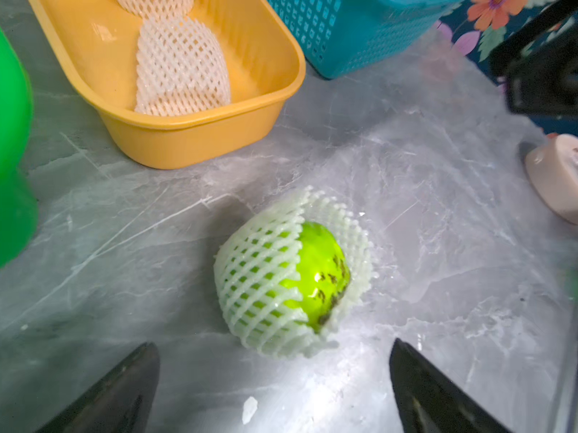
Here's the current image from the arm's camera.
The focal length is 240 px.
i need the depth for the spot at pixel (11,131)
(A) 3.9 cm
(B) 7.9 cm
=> (B) 7.9 cm
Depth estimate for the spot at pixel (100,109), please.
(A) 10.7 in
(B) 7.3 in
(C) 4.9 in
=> (C) 4.9 in
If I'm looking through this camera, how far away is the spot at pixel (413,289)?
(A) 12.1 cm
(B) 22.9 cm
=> (B) 22.9 cm
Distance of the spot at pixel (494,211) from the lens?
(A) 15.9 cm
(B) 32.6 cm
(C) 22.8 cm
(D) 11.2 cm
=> (B) 32.6 cm
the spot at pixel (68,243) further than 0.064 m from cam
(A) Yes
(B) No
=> (A) Yes
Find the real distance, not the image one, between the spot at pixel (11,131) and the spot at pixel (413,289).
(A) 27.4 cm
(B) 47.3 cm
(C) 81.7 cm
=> (A) 27.4 cm
